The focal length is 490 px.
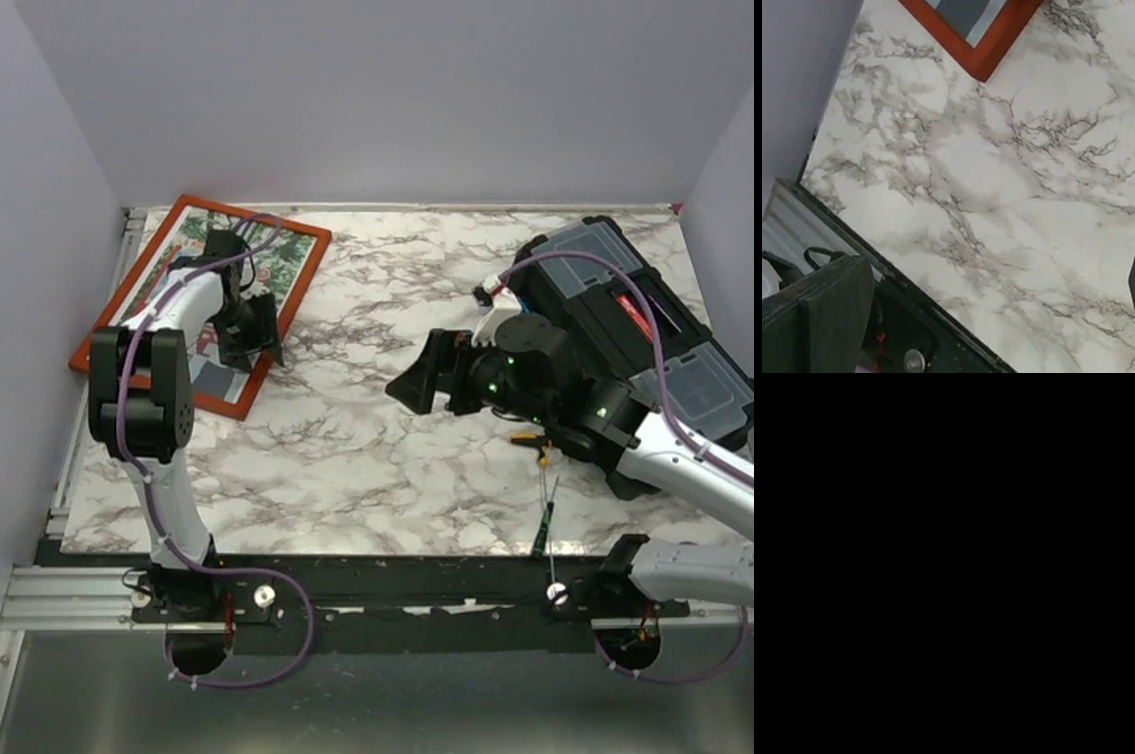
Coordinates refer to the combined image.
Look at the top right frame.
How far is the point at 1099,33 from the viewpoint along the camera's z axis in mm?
404

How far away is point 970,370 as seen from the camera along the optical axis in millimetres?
453

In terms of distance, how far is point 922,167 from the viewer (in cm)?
53.6

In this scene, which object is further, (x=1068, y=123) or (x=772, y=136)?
(x=772, y=136)

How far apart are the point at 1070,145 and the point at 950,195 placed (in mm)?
143

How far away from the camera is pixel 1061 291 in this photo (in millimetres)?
395

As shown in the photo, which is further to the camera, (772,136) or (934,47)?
(772,136)

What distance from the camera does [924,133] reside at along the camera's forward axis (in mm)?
541

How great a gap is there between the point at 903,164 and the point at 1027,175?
172mm

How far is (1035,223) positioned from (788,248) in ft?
1.348

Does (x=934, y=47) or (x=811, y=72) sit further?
(x=811, y=72)

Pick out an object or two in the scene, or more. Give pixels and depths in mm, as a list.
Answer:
- black rail [944,326]: 484 mm

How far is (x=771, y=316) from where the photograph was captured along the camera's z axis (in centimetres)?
10.1

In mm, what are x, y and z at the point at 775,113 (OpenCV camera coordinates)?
(-234, -99, 708)

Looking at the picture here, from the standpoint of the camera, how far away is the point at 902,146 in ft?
1.851

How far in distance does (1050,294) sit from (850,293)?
0.296 metres

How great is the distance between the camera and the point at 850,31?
2.372 ft

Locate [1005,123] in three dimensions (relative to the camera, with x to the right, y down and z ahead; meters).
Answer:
(0.055, -0.060, 0.463)
